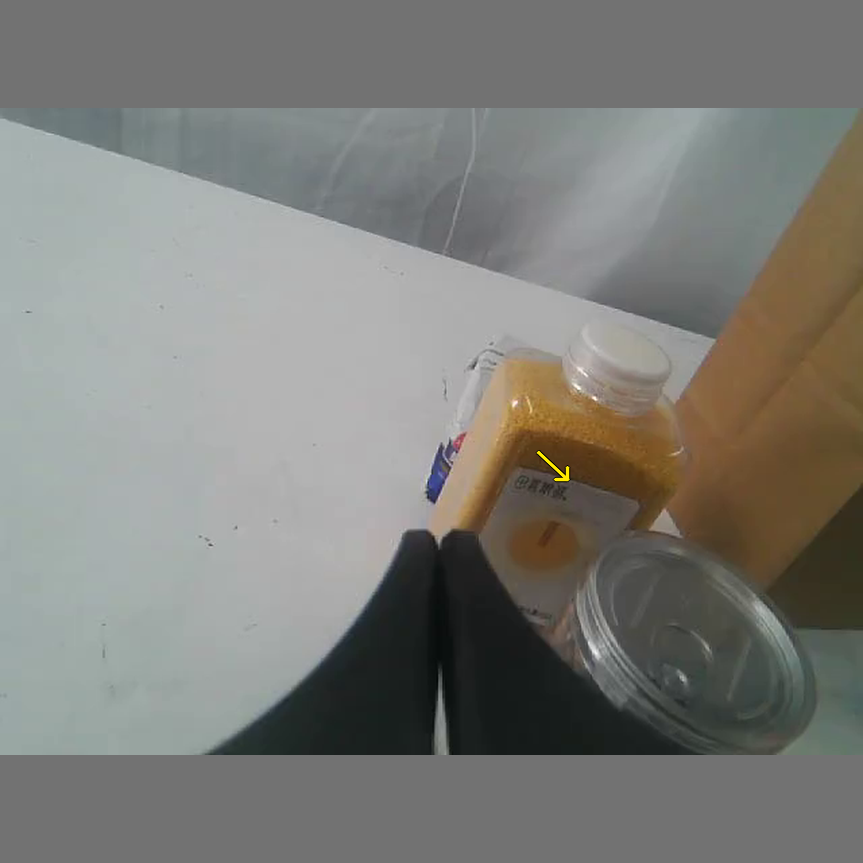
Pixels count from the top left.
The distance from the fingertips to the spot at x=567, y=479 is 15.5 centimetres.
